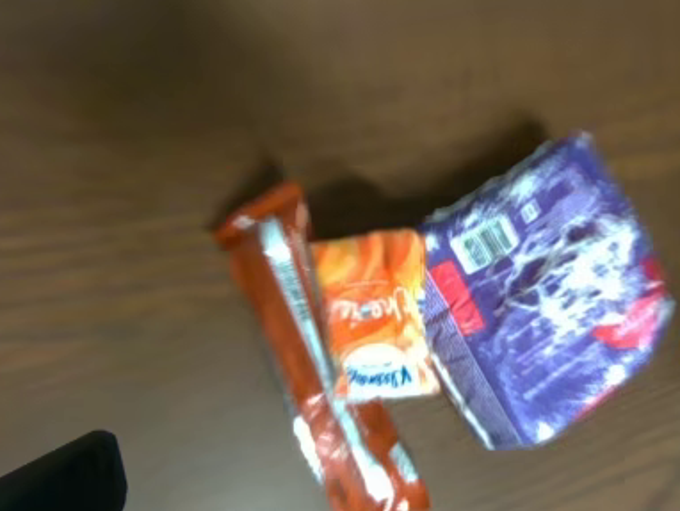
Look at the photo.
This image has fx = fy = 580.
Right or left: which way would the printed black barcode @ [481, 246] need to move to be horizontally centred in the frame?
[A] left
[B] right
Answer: A
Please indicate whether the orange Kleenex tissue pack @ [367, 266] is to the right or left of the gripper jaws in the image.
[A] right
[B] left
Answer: B
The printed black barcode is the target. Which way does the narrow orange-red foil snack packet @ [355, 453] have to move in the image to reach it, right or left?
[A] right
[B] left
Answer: A
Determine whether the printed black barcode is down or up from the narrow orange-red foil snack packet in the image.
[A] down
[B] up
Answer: B
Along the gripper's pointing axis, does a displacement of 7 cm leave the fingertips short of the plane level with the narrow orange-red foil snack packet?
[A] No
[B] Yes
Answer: B
